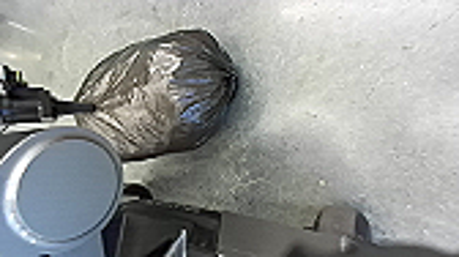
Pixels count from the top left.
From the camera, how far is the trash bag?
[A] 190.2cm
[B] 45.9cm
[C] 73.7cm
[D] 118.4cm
[B] 45.9cm
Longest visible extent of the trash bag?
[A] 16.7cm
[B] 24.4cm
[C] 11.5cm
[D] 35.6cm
[D] 35.6cm
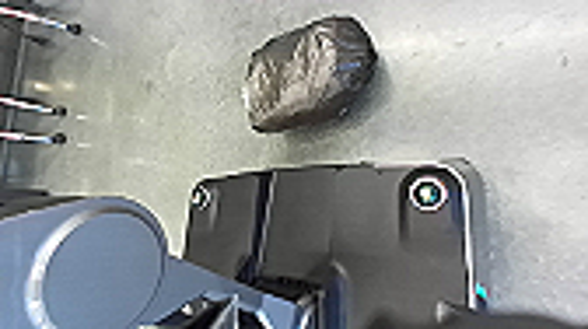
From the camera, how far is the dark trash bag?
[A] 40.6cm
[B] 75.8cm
[B] 75.8cm
